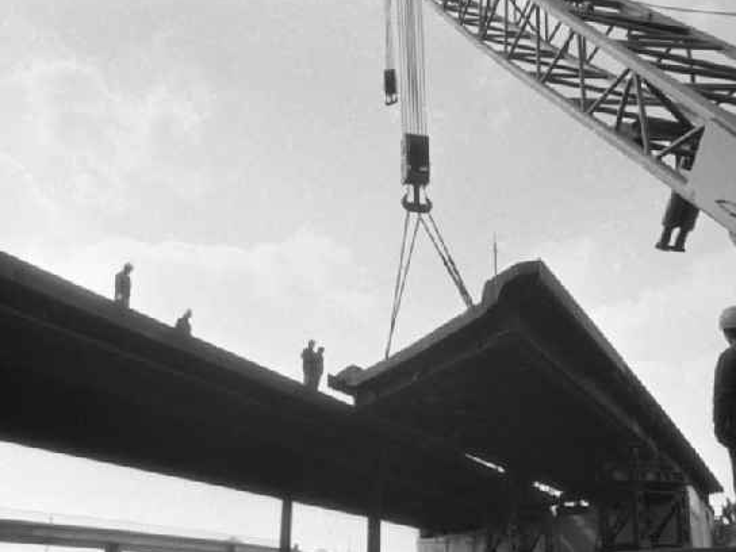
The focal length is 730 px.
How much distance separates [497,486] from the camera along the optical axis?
26203 mm

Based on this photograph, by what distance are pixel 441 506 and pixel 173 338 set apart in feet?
65.4

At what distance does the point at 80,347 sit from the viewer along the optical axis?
528 inches

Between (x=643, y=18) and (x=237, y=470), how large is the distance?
17.7 metres

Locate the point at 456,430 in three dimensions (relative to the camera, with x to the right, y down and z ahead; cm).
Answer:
(258, 453, 2108)

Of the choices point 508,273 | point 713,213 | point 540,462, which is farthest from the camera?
point 540,462

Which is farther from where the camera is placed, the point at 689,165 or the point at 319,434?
the point at 319,434

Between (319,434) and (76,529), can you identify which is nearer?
(319,434)

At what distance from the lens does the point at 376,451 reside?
66.8 feet

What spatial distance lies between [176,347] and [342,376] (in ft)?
15.7

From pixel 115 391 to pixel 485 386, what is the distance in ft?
28.5

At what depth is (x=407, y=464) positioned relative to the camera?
22659mm

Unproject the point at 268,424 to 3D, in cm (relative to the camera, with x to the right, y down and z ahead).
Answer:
(-253, 377, 1827)

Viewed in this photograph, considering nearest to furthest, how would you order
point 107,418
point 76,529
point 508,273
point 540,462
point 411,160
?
point 508,273
point 107,418
point 411,160
point 540,462
point 76,529

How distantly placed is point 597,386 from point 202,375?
34.3 ft

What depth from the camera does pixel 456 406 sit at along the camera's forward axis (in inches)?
752

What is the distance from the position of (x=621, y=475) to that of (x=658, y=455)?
1.73 meters

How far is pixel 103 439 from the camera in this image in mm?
18637

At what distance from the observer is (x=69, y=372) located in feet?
45.0

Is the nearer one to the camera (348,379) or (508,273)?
(508,273)

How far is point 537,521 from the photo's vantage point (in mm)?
22473

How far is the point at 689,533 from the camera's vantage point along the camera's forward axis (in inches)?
880

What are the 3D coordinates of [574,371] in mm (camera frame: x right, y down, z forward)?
(5055, 2352, 17821)
